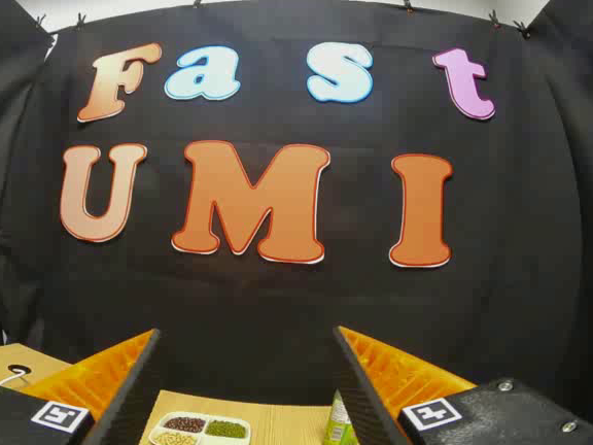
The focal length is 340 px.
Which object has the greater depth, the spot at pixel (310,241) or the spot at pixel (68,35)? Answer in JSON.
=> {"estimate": "spot at pixel (68,35)"}
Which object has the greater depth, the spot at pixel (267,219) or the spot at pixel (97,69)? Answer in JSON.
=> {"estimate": "spot at pixel (97,69)"}
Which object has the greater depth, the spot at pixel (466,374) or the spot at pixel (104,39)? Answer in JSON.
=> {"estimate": "spot at pixel (104,39)"}
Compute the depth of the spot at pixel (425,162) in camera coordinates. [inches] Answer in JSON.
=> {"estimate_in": 31.8}
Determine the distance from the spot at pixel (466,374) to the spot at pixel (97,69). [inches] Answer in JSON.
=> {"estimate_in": 63.1}
